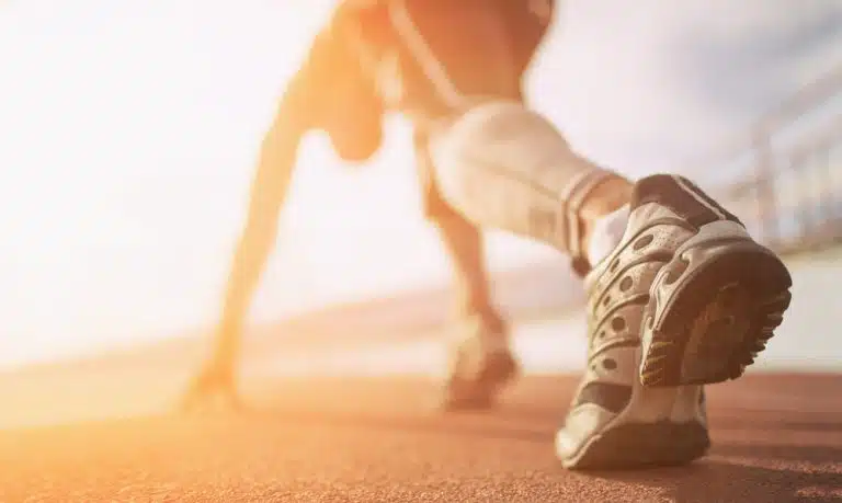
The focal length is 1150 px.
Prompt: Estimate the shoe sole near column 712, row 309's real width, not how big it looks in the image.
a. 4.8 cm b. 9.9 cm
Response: b.

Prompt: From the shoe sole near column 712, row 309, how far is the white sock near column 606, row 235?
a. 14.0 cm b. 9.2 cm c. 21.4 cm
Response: a.

